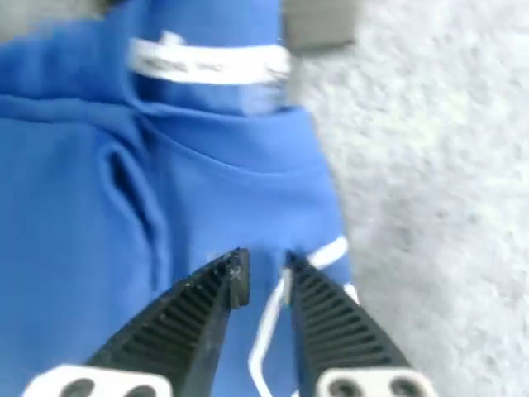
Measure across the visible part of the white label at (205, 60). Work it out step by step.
Actual size ≈ 6.1 cm
Edges: (130, 52), (289, 71)
Apparent size = √((289 - 130)² + (71 - 52)²) = 160 px
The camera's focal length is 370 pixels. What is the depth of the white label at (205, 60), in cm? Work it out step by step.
Distance = focal length × actual size / apparent size = 370 × 6.1 / 160 = 14.1 cm
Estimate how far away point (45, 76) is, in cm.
13.3
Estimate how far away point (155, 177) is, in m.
0.142
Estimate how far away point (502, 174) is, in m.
0.177
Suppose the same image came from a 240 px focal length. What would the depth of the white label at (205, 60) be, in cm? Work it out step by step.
Distance = focal length × actual size / apparent size = 240 × 6.1 / 160 = 9.2 cm
